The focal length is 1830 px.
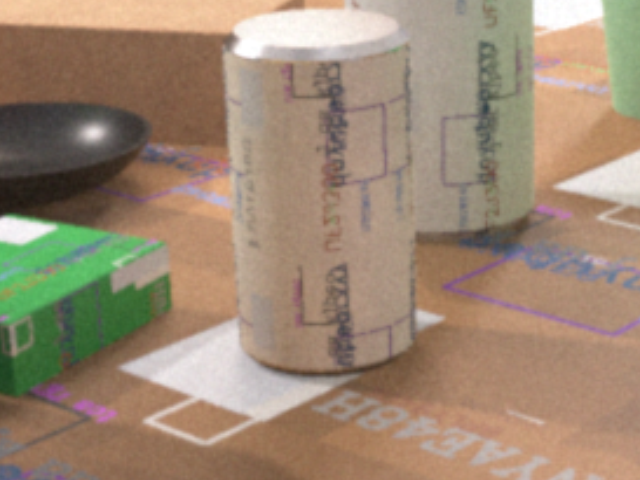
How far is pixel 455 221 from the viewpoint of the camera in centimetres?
78.3

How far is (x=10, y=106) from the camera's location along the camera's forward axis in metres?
0.93

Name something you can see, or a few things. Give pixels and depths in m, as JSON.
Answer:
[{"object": "jar", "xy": [460, 40], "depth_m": 0.757}, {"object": "can", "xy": [322, 190], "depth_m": 0.632}]

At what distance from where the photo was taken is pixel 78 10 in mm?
975

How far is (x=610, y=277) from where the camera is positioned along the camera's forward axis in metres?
0.74

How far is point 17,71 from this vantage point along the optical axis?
0.96 m
